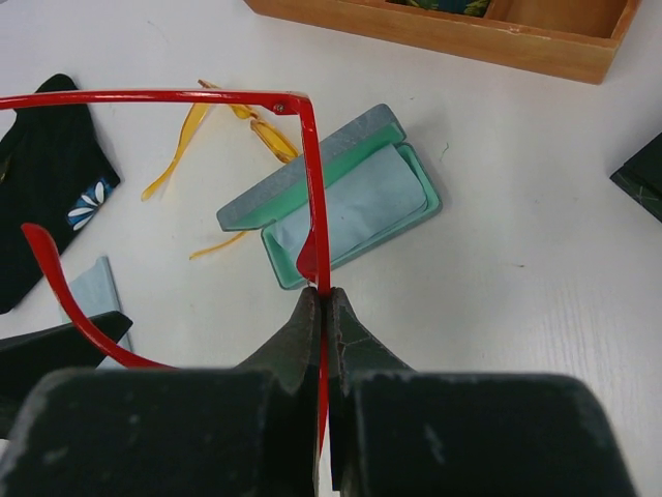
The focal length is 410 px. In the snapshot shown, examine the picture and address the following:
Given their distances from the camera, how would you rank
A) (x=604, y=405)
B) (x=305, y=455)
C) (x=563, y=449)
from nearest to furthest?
(x=563, y=449), (x=305, y=455), (x=604, y=405)

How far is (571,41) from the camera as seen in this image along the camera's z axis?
0.869 ft

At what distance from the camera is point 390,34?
1.170 ft

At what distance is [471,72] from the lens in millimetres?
338

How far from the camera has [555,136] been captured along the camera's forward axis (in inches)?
12.05

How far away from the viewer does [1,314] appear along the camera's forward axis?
0.534 meters

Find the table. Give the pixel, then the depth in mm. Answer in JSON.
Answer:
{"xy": [517, 238], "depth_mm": 309}

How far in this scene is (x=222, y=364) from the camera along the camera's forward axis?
0.404 metres

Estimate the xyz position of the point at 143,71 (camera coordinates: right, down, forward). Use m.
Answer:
(-0.235, -0.222, 0.500)

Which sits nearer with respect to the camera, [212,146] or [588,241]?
[588,241]

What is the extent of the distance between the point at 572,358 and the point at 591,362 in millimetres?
12

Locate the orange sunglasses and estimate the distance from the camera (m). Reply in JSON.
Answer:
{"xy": [271, 139], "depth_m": 0.376}

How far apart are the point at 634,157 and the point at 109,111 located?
1.835ft

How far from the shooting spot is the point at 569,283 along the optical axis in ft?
0.958

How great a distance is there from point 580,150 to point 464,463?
0.333 metres

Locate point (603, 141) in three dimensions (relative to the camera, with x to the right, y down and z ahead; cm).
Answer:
(20.0, -7.9, 29.3)

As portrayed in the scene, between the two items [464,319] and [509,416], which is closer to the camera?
[509,416]

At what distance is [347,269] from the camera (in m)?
0.362

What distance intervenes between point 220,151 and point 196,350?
213 millimetres
